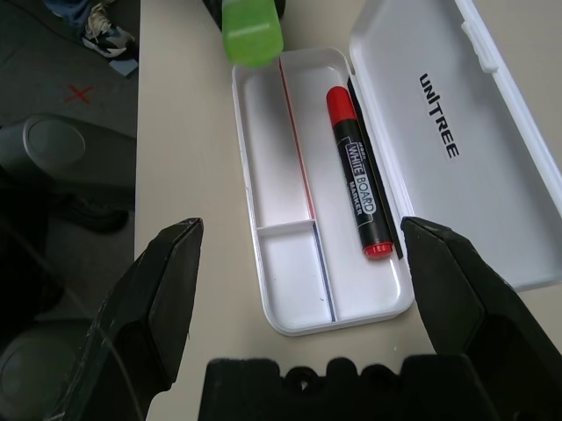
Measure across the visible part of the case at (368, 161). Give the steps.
Physical span ≈ 15.2 cm
Opposite edges: (246, 184), (537, 130)
Apparent span = √((537 - 246)² + (184 - 130)²) = 296 px
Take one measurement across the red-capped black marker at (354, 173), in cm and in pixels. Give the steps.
Physical span ≈ 1.6 cm
Opposite edges: (345, 176), (370, 169)
Apparent span = √((370 - 345)² + (176 - 169)²) = 26 px
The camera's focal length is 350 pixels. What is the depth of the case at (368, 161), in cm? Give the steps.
Depth = focal length × physical span / apparent span = 350 × 15.2 / 296 = 18.0 cm
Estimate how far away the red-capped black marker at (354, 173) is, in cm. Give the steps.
Depth = focal length × physical span / apparent span = 350 × 1.6 / 26 = 21.5 cm
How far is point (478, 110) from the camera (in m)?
0.16
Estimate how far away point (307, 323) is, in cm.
19.5
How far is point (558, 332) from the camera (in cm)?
19.6
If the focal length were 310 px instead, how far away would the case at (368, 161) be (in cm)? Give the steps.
Depth = focal length × physical span / apparent span = 310 × 15.2 / 296 = 15.9 cm
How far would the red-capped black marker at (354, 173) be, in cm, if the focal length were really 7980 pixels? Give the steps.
Depth = focal length × physical span / apparent span = 7980 × 1.6 / 26 = 491.1 cm
